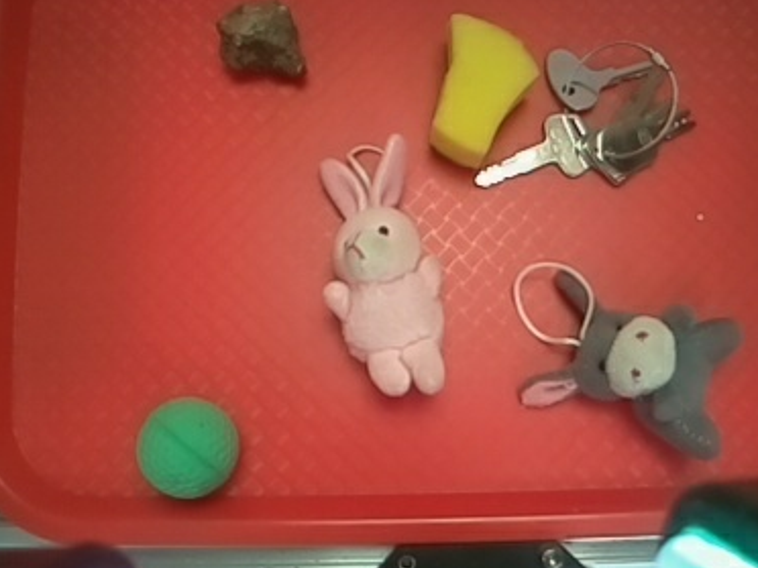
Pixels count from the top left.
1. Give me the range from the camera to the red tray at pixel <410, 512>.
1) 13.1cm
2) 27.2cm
2) 27.2cm
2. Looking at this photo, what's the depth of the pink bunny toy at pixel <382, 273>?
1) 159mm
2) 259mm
2) 259mm
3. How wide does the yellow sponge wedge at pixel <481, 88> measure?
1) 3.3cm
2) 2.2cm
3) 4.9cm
1) 3.3cm
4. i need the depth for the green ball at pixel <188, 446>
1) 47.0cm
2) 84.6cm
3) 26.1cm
3) 26.1cm
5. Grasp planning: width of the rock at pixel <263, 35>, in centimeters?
3.3cm
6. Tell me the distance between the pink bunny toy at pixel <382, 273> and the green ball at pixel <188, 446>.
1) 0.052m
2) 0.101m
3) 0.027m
2) 0.101m
